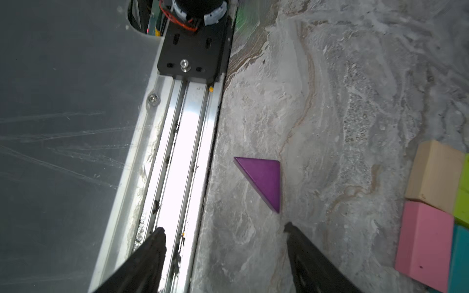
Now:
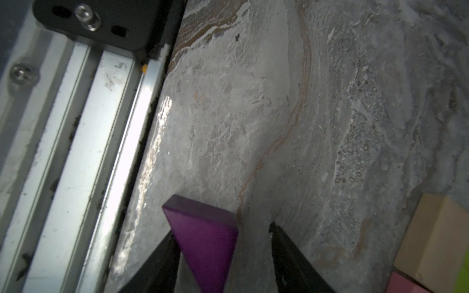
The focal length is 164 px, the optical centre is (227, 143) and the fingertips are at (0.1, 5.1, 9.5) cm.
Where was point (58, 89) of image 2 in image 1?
[168, 105]
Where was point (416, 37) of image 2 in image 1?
[389, 39]
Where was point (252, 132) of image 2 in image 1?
[281, 115]
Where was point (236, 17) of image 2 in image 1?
[261, 50]
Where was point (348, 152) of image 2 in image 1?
[351, 121]
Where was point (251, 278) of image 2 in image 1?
[295, 208]
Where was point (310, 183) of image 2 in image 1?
[327, 143]
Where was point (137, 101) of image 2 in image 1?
[209, 107]
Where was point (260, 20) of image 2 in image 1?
[276, 49]
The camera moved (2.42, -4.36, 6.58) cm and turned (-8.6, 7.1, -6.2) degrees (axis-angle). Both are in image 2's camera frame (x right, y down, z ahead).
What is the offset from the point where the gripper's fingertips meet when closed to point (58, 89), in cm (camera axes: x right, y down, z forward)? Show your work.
Same point in image 1: (168, 105)
Lens distortion: small
With the camera's turn undone = (168, 105) rotated by (8.6, -7.1, 6.2) degrees = (146, 67)
Parallax in x = 146 - 58 = 88 px
Pixels from centre = 146 - 227 = -81 px
Depth = (focal length * move right - pixels from centre * move ahead) / parallax = (164 * 2.42 - (-81) * 6.58) / 88 = (396.88 - (-532.98)) / 88 = 929.86 / 88 = 10.6 cm
Right of the camera: about -11.0 cm
Down from the camera: about -3.3 cm
Offset = (right, down, depth) - fingertips = (-11.0, -3.3, 10.6) - (0.1, 5.1, 9.5) = (-11.1, -8.4, 1.1) cm
If I closed now, would that point be between the fingertips? no
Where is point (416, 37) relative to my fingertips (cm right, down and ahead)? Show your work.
Same point in image 1: (389, 39)
Lens distortion: small
With the camera's turn undone = (389, 39) rotated by (8.6, -7.1, 6.2) degrees = (377, 33)
Parallax in x = 377 - 416 = -39 px
Pixels from centre = 377 - 227 = 150 px
Depth = (focal length * move right - pixels from centre * move ahead) / parallax = (164 * 2.42 - 150 * 6.58) / (-39) = (396.88 - 987) / (-39) = -590.12 / (-39) = 15.1 cm
Right of the camera: about 17.5 cm
Down from the camera: about -9.1 cm
Offset = (right, down, depth) - fingertips = (17.5, -9.1, 15.1) - (0.1, 5.1, 9.5) = (17.4, -14.2, 5.6) cm
If I closed now, would that point be between the fingertips? no
